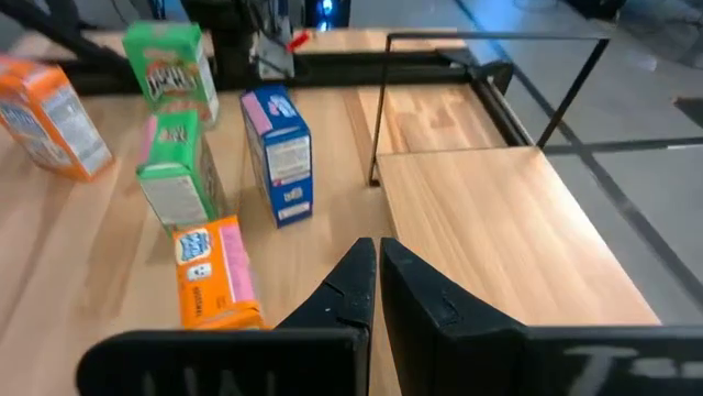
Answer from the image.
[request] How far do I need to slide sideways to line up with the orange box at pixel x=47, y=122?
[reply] I'd say 30.5 centimeters left.
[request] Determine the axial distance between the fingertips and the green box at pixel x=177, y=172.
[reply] Roughly 15.7 centimeters.
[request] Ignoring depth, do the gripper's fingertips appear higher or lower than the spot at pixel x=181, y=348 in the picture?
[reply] In the picture, the gripper's fingertips appear higher than the spot at pixel x=181, y=348.
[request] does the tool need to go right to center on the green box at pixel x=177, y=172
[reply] no
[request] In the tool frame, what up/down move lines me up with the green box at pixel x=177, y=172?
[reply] You'd move 2.0 centimeters down.
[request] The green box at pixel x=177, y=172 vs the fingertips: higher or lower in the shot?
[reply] In the shot, the green box at pixel x=177, y=172 appears higher than the fingertips.
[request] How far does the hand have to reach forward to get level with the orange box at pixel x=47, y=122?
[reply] Close to 25.0 centimeters.
